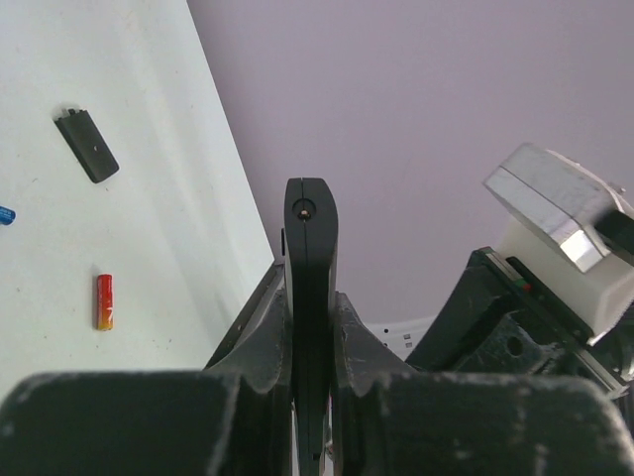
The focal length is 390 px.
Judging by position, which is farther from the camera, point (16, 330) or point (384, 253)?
point (384, 253)

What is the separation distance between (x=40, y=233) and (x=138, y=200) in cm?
12.2

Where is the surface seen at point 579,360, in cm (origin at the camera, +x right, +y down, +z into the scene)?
(10.1, 4.6, 14.9)

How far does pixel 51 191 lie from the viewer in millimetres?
281

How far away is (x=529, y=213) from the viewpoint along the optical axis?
0.135 meters

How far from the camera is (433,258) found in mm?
795

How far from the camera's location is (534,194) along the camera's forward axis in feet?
0.447

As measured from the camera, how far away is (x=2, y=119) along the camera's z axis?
25.7 centimetres

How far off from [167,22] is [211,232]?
1.004 ft

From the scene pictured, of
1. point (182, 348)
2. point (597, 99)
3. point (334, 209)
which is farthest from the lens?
point (597, 99)

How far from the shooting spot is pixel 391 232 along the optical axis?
2.577ft

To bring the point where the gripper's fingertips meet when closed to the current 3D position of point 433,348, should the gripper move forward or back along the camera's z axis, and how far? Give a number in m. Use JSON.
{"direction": "forward", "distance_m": 0.039}

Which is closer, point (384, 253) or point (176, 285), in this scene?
point (176, 285)

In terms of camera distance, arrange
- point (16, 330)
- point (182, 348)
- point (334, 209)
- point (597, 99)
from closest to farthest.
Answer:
point (334, 209)
point (16, 330)
point (182, 348)
point (597, 99)

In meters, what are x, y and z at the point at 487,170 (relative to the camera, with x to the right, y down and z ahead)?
(0.314, -0.133, 0.723)

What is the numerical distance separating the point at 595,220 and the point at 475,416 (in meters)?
0.121

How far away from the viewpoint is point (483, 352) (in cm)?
16.9

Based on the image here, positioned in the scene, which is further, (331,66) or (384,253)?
(384,253)

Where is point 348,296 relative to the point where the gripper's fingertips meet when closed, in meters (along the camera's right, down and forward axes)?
(0.062, 0.101, 0.693)

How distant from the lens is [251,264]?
63.5 cm

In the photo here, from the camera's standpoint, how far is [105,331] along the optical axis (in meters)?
0.300

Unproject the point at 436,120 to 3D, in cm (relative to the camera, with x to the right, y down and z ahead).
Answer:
(21.1, -22.0, 70.3)

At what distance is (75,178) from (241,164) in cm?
40.8

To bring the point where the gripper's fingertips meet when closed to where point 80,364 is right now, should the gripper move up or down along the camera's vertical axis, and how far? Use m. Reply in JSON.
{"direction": "down", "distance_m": 0.069}

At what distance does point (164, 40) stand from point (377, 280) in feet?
1.884

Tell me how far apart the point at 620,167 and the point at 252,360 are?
84.4 cm

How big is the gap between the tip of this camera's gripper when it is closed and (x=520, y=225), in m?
0.100
